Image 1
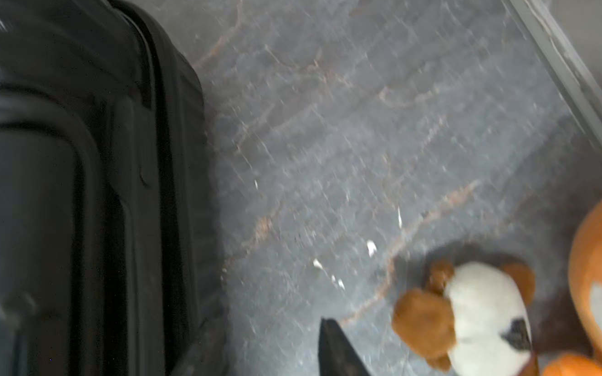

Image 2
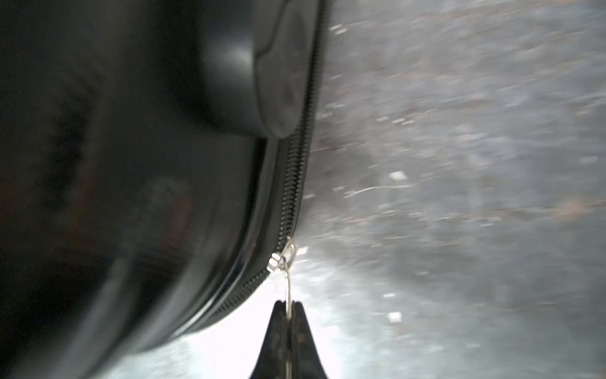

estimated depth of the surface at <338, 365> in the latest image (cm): 16.6
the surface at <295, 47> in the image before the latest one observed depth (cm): 29.2
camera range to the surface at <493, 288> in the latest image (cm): 15.7
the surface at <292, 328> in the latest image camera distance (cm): 7.6
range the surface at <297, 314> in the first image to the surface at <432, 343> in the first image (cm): 10.5
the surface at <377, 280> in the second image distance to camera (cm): 17.1
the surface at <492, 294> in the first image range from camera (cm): 23.0
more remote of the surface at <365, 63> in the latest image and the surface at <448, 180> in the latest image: surface at <365, 63> in the latest image
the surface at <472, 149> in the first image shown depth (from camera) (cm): 26.7
